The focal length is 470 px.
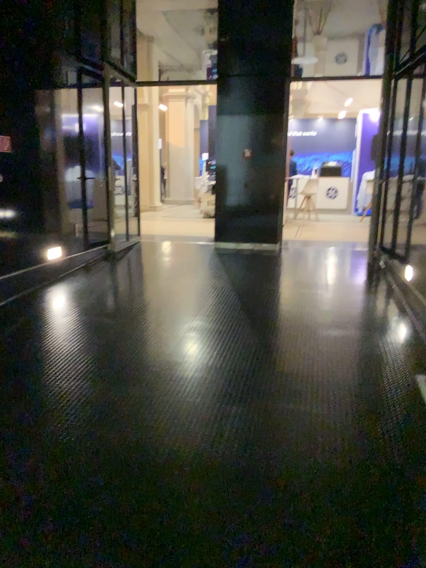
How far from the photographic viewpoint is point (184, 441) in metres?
2.56

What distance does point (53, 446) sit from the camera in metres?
2.52

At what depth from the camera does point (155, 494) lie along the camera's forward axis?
2168 mm

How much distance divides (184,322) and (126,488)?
7.12 feet

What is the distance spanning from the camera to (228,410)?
2.87m

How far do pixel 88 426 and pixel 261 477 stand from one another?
1009 millimetres

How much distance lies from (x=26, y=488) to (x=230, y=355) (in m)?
1.83

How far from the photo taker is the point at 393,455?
244 centimetres

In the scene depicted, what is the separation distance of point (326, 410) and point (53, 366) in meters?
1.95

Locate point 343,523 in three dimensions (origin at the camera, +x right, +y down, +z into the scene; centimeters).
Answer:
(56, 105, 202)

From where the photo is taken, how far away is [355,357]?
11.2ft

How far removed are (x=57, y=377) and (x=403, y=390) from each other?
7.59 ft

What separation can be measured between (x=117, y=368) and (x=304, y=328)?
5.04 ft

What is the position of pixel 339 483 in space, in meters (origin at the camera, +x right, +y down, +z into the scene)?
(0.61, 0.99, 2.27)

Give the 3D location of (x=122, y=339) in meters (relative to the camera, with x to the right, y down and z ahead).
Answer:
(-0.75, 0.52, 3.96)

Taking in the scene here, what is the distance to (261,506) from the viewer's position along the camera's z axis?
2.10 m

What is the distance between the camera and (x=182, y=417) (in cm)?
280

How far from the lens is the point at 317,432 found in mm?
2672
